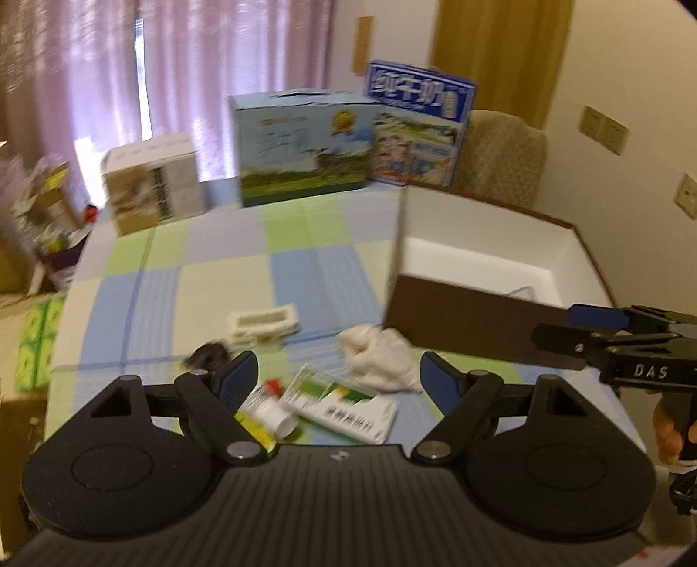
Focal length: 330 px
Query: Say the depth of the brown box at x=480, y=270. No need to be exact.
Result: 21 inches
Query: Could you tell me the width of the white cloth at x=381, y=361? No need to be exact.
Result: 3 inches
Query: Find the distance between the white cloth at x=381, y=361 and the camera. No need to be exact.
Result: 13 inches
